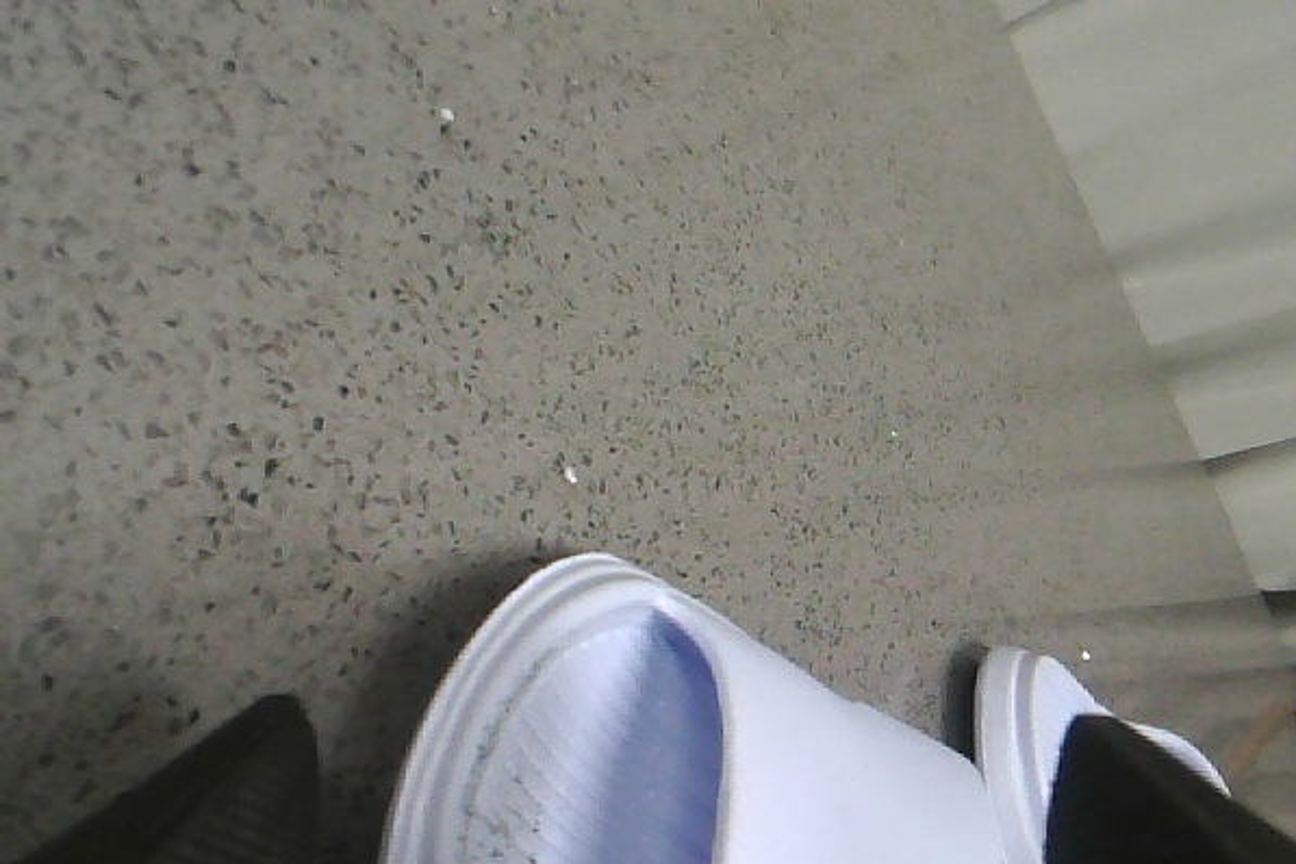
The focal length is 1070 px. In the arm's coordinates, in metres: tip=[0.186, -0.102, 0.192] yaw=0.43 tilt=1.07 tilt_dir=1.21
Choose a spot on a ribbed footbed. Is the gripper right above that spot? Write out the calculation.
Ribbed footbed: at (595, 802)
Spot straight below the gripper: (378, 783)
Gap right in the picture ≈ 0.052 m
Gap up in the picture ≈ -0.002 m
Picture right, in the arm's axes = (cos(yaw), sin(yaw)) = (cos(0.43), sin(0.43)) = (0.909, 0.417)
Picture up, in the arm's axes = (-sin(yaw), cos(yaw)) = (-0.417, 0.909)
Move = gap right * picture right + gap up * picture up = 0.052 * (0.909, 0.417) + (-0.002) * (-0.417, 0.909) = (0.048, 0.020) m
Target = tip + move = (0.186, -0.102) + (0.048, 0.020) = (0.234, -0.082) m
Length of the move = sqrt(0.048^2 + 0.020^2) = 0.052 m
Lined up (within 0.02 m)? 0.052 >= 0.02, so no
